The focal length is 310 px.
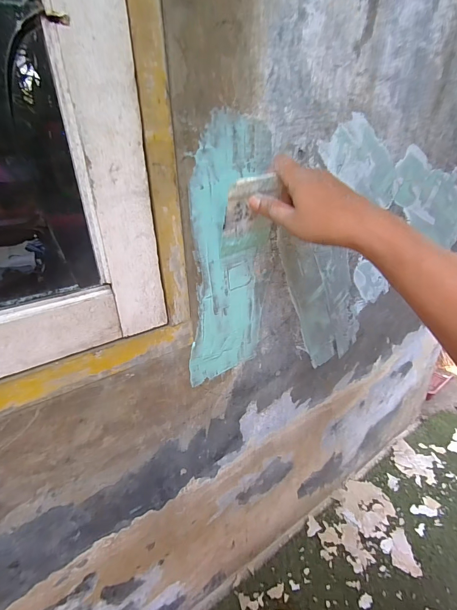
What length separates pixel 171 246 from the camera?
0.36 meters

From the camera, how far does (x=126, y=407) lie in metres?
0.42

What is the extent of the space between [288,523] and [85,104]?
105.1 centimetres

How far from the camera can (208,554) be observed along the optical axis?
700mm

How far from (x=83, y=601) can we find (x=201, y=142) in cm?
73.0

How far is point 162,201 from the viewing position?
1.092 ft

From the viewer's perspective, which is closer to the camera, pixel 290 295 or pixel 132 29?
pixel 132 29

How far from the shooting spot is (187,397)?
0.47 metres

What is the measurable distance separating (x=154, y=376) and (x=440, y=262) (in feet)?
1.12

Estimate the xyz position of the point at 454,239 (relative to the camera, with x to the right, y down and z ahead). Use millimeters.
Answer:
(565, -165, 784)

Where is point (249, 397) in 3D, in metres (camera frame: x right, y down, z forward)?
(0.037, 0.164, 0.558)

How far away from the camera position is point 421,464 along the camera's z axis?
107.6 centimetres

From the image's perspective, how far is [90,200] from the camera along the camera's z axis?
0.974 ft

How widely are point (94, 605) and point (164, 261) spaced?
0.62 meters

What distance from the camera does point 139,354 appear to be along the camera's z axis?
392mm

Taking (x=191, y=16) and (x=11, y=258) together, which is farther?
(x=11, y=258)

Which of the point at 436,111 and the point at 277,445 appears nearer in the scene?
the point at 436,111

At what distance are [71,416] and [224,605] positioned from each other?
740 mm

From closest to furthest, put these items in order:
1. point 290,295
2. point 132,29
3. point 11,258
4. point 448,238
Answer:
point 132,29 → point 290,295 → point 448,238 → point 11,258

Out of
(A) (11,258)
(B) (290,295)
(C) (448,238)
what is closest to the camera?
(B) (290,295)

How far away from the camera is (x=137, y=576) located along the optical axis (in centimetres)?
58.1

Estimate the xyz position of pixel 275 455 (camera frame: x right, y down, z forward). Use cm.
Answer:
(10.4, 33.3, 69.3)

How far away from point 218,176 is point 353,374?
0.59 m
